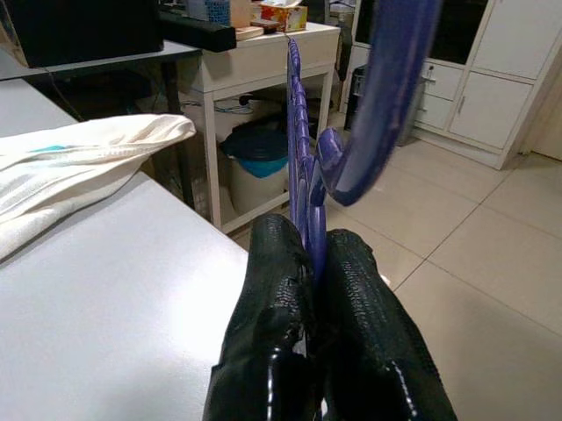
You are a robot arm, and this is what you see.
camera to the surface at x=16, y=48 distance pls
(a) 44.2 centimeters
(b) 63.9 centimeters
(b)
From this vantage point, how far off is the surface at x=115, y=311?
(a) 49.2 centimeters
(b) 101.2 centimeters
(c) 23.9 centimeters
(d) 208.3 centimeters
(c)
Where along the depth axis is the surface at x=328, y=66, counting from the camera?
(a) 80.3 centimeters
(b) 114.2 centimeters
(b)
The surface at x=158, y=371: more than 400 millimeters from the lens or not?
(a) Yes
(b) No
(b)
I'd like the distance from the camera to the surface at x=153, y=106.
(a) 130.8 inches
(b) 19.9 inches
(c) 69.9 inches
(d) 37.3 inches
(d)
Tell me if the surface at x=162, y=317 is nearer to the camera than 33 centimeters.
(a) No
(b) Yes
(b)
